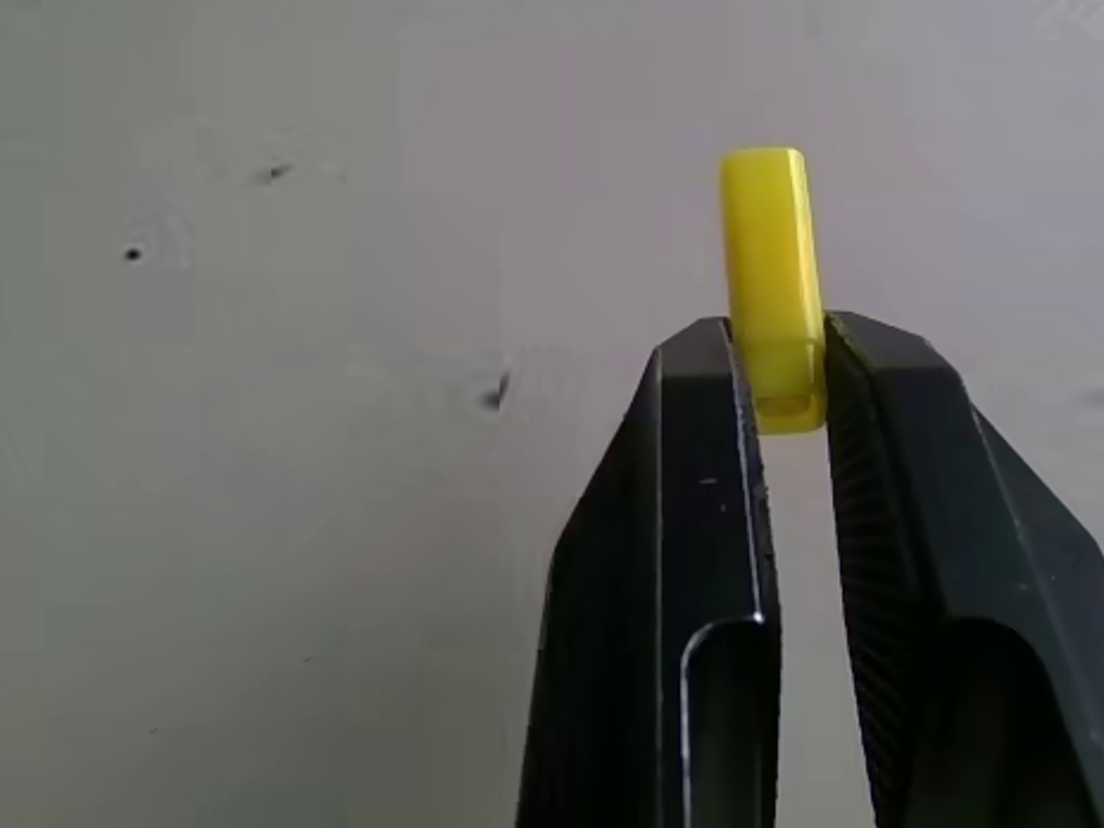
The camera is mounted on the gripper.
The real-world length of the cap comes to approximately 3.1 centimeters.
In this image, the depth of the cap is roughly 9.6 centimeters.
